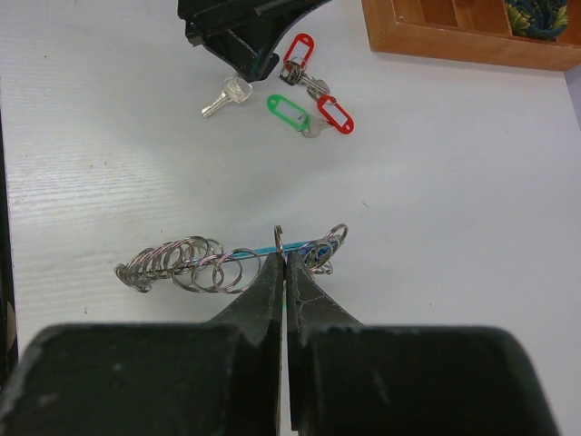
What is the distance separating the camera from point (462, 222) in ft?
1.335

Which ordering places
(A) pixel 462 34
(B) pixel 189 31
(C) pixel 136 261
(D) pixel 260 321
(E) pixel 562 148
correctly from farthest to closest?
(E) pixel 562 148, (A) pixel 462 34, (C) pixel 136 261, (B) pixel 189 31, (D) pixel 260 321

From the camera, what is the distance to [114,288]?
0.275 metres

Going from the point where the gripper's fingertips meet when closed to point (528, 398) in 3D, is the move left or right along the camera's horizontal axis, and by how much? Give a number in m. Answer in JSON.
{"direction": "right", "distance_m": 0.022}

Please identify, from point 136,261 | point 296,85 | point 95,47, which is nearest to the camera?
point 136,261

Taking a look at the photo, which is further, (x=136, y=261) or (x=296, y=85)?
(x=296, y=85)

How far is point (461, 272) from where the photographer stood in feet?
1.289

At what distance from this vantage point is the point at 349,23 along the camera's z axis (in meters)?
0.404

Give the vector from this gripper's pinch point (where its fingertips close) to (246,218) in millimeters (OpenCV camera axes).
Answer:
(-38, -17, 171)

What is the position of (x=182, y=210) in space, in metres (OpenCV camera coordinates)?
(-0.092, -0.008, 0.303)

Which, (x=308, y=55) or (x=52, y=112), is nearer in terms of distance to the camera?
(x=52, y=112)

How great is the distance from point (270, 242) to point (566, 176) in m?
0.439

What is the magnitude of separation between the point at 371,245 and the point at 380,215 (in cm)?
3.4

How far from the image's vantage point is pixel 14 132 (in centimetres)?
27.2

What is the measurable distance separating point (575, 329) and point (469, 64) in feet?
1.185

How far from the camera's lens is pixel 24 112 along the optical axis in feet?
0.906

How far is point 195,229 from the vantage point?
304 millimetres

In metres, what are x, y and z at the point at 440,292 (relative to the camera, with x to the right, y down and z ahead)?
(0.161, 0.079, 0.378)

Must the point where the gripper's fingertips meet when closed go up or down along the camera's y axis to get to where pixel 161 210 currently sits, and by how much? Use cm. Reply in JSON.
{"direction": "up", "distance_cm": 2.4}

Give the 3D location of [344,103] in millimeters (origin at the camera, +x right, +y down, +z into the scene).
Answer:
(58, -125, 380)

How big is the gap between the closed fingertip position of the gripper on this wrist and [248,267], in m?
0.169

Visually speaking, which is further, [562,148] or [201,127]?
[562,148]

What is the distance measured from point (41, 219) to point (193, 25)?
0.603 feet

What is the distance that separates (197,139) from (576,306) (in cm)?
49.9

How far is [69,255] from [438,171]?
376 millimetres

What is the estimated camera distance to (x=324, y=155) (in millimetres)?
360

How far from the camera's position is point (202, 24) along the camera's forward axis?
0.714 feet
